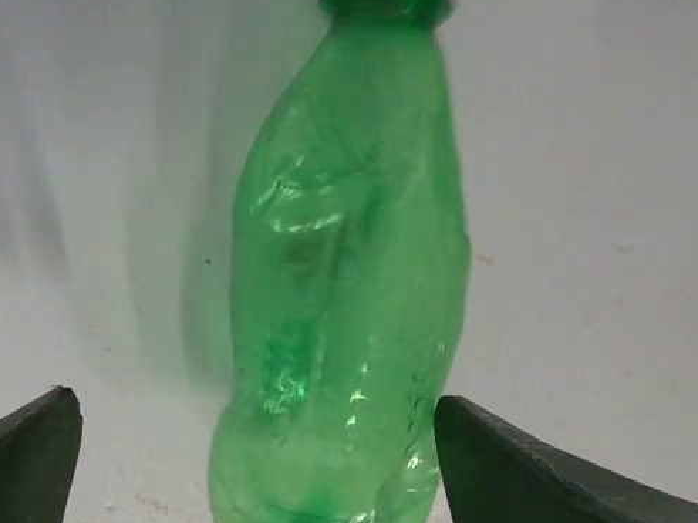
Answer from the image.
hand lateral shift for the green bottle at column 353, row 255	Right: 2.5 centimeters
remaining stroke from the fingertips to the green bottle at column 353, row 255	2.9 centimeters
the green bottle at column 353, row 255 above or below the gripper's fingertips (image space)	Above
